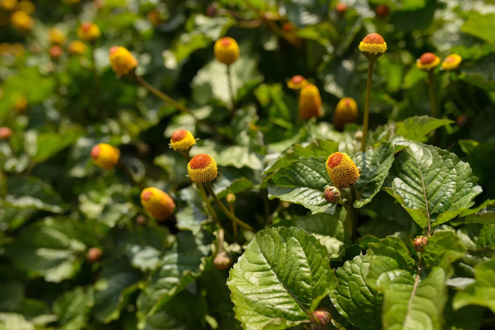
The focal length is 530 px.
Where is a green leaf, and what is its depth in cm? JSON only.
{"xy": [431, 184], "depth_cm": 26.4}
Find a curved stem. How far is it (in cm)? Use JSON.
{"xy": [367, 106], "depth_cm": 28.1}
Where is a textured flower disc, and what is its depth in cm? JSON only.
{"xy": [342, 170], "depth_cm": 24.9}
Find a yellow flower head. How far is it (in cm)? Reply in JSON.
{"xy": [157, 203], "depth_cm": 31.7}
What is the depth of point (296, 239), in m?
0.260
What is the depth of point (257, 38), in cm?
42.9
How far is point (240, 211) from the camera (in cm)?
35.0
